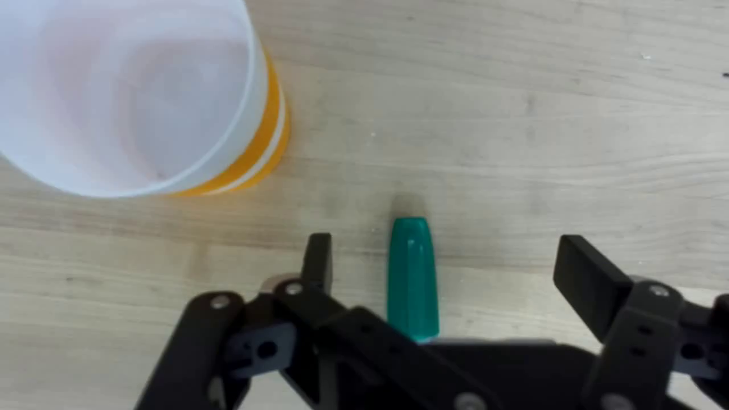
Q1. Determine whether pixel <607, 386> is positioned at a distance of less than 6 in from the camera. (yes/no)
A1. yes

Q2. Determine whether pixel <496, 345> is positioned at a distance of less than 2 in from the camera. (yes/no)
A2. no

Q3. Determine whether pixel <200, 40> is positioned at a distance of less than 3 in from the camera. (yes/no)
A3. no

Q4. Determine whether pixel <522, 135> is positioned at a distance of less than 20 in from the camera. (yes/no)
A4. yes

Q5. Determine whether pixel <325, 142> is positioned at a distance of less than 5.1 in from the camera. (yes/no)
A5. no

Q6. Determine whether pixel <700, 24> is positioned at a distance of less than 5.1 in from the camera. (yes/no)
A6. no

